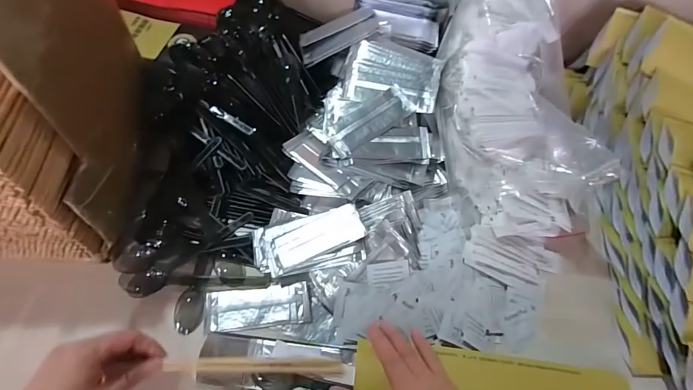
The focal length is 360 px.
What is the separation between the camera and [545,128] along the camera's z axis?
0.45 meters

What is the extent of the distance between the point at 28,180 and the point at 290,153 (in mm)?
265

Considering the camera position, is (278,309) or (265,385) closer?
(265,385)

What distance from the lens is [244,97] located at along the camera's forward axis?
488 millimetres

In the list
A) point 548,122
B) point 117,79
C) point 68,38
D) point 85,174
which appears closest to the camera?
point 68,38

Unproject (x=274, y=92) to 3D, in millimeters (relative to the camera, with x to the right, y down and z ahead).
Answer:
(-102, -145, 504)

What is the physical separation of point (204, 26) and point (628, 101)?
2.066ft

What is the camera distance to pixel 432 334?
1.369ft

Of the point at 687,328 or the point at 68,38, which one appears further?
the point at 687,328

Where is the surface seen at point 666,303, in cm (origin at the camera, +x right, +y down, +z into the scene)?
(36.0, 12.2, 40.2)

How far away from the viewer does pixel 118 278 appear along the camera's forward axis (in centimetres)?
42.5

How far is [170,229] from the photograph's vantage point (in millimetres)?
458

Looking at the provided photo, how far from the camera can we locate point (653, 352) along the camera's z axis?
419mm

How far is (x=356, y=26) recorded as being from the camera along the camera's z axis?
1.724 feet

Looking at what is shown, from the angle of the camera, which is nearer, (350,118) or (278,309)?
(278,309)

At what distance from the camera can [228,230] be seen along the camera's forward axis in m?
0.44

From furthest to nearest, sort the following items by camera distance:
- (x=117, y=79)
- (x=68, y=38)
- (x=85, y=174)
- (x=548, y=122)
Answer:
1. (x=548, y=122)
2. (x=117, y=79)
3. (x=85, y=174)
4. (x=68, y=38)

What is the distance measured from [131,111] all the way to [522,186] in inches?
19.67

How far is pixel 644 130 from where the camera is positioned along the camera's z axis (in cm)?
46.4

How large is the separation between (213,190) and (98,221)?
0.422ft

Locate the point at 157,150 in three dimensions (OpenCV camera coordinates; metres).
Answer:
(-0.259, -0.060, 0.488)

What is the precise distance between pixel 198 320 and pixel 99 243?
5.54 inches

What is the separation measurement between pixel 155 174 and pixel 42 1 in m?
0.23
